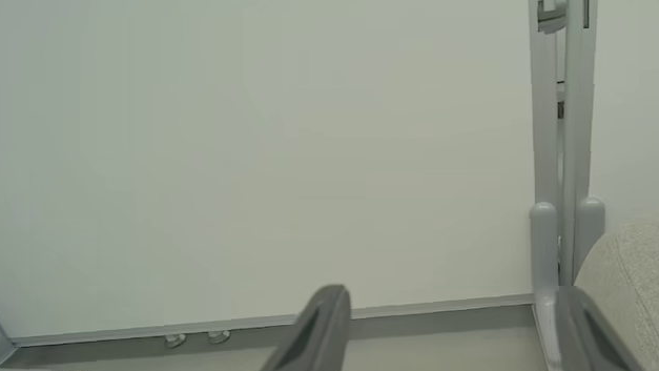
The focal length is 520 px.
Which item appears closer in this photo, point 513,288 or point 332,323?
point 332,323

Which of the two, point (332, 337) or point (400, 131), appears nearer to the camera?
point (332, 337)

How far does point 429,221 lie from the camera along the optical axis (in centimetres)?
75.4

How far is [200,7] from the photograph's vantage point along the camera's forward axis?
2.333ft

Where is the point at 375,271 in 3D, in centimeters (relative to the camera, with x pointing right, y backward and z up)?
(7.2, -80.5, -13.6)

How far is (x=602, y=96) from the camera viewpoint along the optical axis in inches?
25.00

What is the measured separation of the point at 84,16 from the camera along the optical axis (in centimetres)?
74.6

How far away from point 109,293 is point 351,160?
0.484m

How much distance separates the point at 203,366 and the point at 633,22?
84.5 cm

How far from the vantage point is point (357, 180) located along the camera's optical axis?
753 mm

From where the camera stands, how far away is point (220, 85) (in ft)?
2.444

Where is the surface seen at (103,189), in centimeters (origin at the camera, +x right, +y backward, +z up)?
(-32.9, -84.3, -1.1)

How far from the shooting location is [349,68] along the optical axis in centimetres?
69.9

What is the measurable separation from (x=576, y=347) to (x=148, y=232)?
83.8 cm

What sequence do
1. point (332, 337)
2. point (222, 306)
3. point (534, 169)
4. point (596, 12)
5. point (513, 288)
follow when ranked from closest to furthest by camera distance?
1. point (332, 337)
2. point (596, 12)
3. point (534, 169)
4. point (513, 288)
5. point (222, 306)

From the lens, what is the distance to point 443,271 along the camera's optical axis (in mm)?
781

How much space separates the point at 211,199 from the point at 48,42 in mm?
280

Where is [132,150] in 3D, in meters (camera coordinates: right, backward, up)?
(-0.273, -0.807, 0.045)

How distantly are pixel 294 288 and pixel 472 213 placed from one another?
31.4 centimetres

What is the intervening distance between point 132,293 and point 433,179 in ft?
1.772

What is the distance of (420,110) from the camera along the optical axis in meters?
0.699

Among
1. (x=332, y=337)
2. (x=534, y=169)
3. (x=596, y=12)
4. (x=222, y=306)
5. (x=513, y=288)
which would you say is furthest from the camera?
(x=222, y=306)
